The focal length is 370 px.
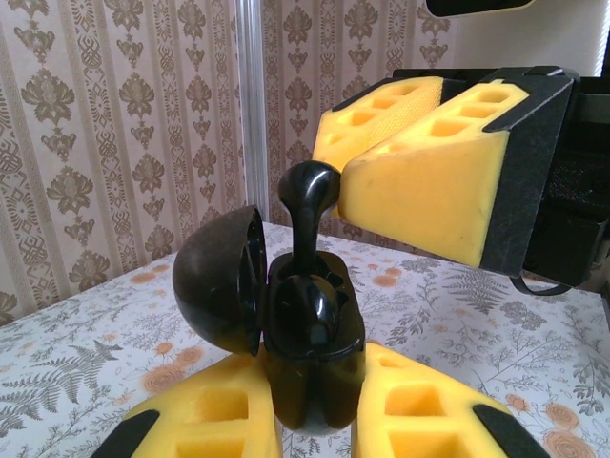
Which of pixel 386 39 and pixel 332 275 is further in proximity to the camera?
pixel 386 39

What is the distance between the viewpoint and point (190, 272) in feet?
0.224

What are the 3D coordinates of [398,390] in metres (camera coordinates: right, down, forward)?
(0.017, 0.030, 0.069)

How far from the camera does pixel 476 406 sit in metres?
0.061

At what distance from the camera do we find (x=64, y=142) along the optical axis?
21.37 inches

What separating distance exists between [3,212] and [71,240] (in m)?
0.101

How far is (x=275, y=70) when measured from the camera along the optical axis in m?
0.823

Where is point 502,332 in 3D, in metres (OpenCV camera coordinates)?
(0.256, 0.135, 0.484)

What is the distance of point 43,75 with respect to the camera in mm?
505

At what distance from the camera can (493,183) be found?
0.087 meters

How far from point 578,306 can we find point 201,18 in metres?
0.819

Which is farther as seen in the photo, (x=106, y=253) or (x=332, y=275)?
(x=106, y=253)

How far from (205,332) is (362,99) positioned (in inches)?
3.67

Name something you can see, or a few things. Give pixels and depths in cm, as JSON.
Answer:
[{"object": "aluminium post", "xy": [250, 105], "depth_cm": 85.6}, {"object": "table", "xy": [477, 315], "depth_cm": 52.3}, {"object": "case", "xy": [315, 363], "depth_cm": 6.4}, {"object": "black earbud", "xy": [307, 205], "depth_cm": 8.0}]

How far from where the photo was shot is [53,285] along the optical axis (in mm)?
562

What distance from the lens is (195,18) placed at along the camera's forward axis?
2.305ft

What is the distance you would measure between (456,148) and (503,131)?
12 millimetres

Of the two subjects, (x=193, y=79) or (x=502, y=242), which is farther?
(x=193, y=79)
